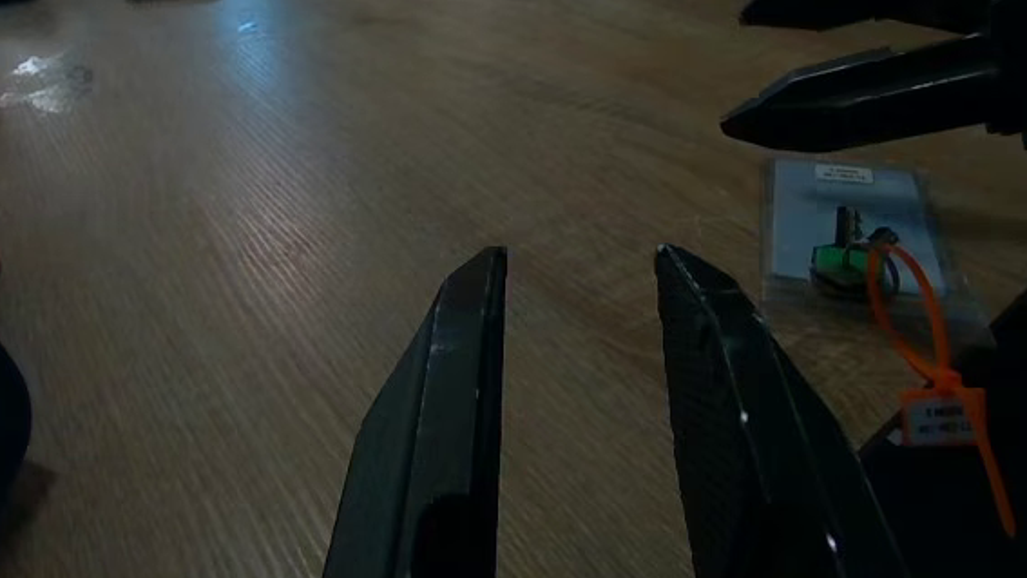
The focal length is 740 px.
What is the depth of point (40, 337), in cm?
23.6
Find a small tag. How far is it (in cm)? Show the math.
Position in the image: (935, 421)
Edge pixels: (939, 390), (939, 444)
Span in the image = 444 - 390 = 54 px
True span ≈ 1.4 cm
Distance = focal length · true span / span in the image = 740 · 1.4 / 54 = 19.2 cm
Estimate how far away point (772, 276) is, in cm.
25.4
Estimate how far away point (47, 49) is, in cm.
50.4
